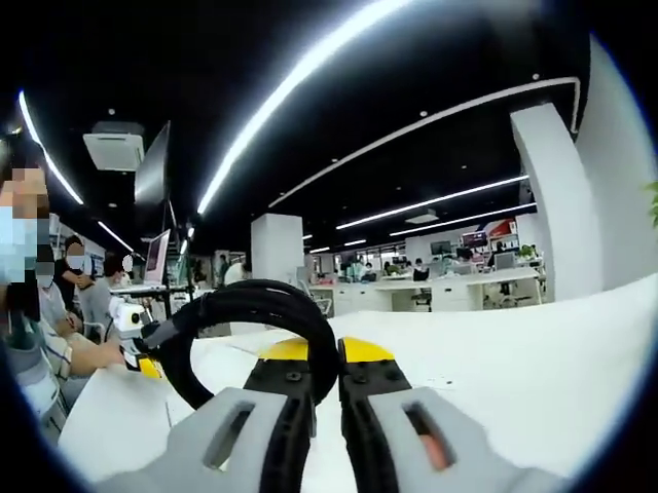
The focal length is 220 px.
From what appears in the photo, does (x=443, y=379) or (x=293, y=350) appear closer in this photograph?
(x=293, y=350)

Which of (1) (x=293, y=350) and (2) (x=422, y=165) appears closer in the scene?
(1) (x=293, y=350)

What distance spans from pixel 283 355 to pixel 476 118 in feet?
10.391

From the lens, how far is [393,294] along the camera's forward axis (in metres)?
2.902

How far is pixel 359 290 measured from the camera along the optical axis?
2.885 meters

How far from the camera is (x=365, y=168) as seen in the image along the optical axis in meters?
3.539

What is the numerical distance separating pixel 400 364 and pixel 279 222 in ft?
16.333

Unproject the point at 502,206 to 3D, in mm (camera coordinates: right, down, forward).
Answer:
(4220, -917, 3953)

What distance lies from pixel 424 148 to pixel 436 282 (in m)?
2.004

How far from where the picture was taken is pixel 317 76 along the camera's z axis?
64.66 inches

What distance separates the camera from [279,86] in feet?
5.055

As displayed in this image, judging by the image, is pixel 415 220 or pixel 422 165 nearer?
pixel 422 165

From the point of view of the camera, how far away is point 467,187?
3703 millimetres

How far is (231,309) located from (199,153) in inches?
130.51

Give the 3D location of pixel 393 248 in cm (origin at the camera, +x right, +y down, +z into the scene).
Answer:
(155.3, 7.9, 501.9)

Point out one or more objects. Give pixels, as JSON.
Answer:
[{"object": "thick black cable", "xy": [247, 308]}]

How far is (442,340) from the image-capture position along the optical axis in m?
0.478

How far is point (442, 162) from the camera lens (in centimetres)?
310.2
